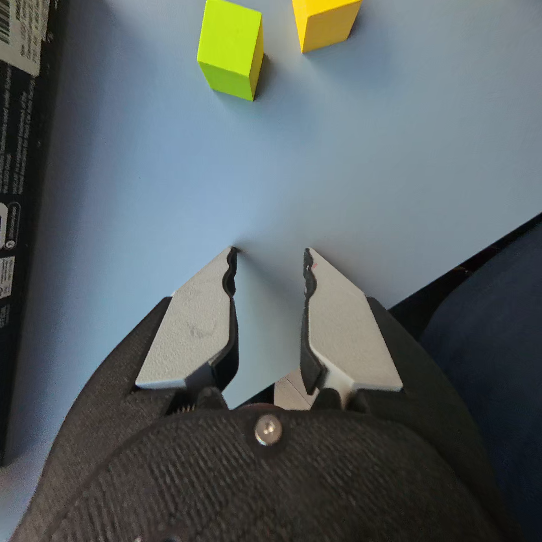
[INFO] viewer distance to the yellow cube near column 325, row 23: 11.0 cm
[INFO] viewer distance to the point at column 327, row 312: 8.6 cm
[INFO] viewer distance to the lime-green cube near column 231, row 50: 10.6 cm
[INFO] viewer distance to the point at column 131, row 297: 16.3 cm
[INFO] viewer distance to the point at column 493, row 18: 12.2 cm
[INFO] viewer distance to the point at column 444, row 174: 14.1 cm
